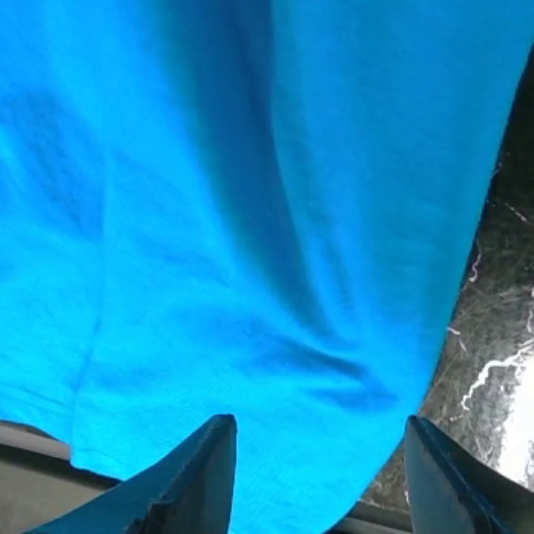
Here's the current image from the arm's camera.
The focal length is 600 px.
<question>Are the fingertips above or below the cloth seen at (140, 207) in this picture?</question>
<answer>Below</answer>
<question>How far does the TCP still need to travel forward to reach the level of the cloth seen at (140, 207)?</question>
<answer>52 millimeters</answer>
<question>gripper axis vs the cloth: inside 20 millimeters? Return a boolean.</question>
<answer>False</answer>
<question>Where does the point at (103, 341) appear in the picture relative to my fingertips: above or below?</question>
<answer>Above</answer>
